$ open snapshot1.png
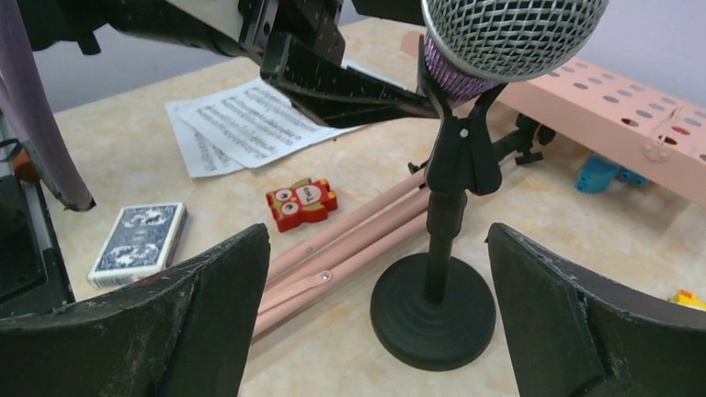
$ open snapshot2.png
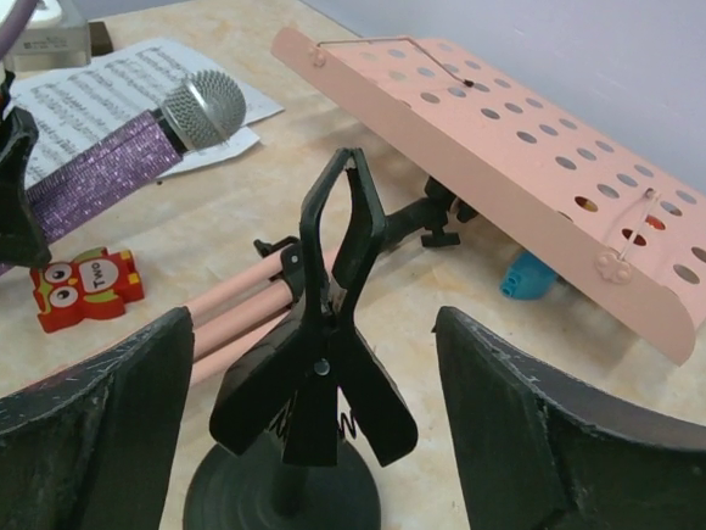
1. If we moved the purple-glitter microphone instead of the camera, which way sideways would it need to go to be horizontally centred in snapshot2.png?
right
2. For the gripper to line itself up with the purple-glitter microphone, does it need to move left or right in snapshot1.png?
right
